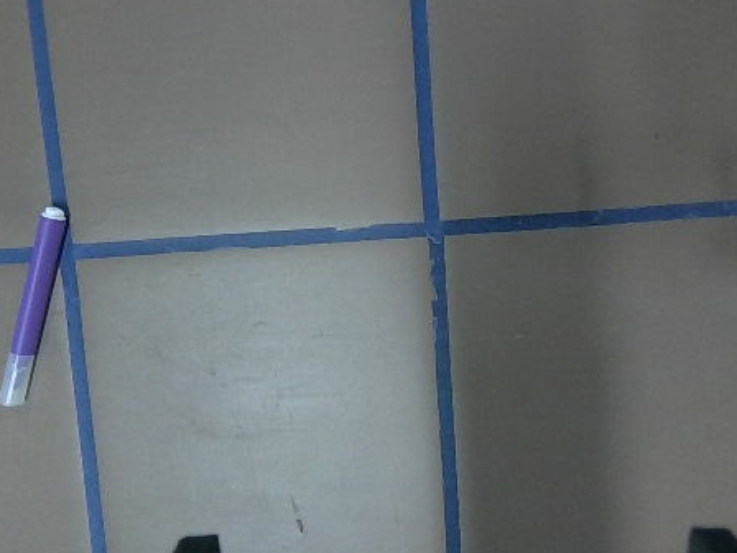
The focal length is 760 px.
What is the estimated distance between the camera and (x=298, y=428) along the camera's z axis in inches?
20.03

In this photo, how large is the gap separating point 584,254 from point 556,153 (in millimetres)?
67

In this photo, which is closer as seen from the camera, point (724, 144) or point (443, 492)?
point (724, 144)

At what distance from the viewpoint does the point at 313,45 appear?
1.570 ft

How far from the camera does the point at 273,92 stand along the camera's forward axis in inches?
19.03

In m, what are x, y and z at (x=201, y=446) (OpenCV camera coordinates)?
(-0.111, 0.114, 0.513)

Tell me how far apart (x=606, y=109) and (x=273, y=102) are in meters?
0.209

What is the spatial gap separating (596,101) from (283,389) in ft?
0.896

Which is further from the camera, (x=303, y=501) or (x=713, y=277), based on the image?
(x=303, y=501)

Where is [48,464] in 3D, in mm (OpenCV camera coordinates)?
(-215, 127, 520)

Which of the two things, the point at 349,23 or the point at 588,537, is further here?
the point at 588,537

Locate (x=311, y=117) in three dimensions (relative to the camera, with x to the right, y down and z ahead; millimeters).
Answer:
(-36, -101, 484)

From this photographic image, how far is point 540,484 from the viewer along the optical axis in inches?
19.91

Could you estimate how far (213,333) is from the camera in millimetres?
504

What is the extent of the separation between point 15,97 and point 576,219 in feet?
1.200

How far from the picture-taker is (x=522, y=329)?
49.4 cm

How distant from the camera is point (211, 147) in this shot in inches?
19.26

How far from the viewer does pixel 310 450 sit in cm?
51.0

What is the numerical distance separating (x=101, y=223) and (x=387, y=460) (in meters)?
0.243

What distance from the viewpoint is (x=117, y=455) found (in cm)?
51.7

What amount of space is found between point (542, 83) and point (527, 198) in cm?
7.2
